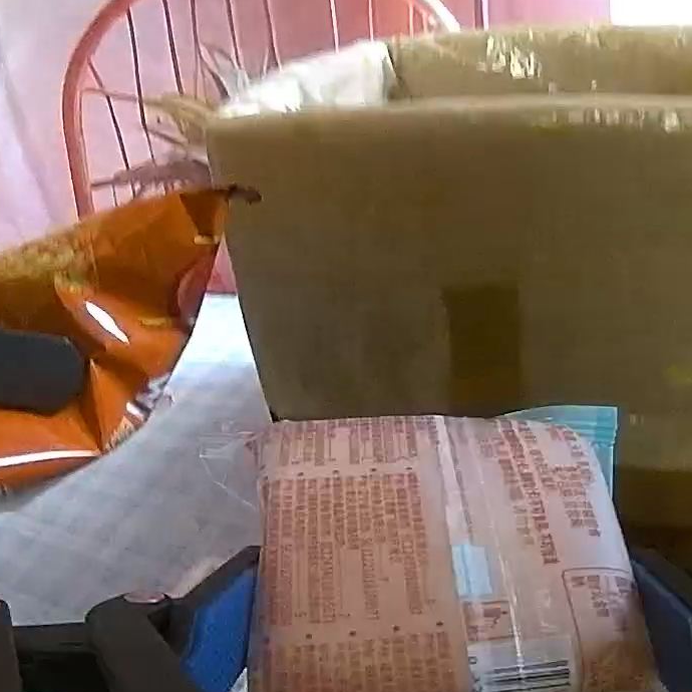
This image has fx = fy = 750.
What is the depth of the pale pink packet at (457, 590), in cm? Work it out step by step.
Physical span ≈ 6.2 cm
Opposite edges: (258, 589), (636, 592)
Span in the image = √((636 − 258)² + (592 − 589)²) = 378 px
Depth = focal length × physical span / span in the image = 750 × 6.2 / 378 = 12.3 cm
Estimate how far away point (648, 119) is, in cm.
21.3
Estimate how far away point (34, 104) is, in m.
0.599
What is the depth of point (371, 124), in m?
0.241
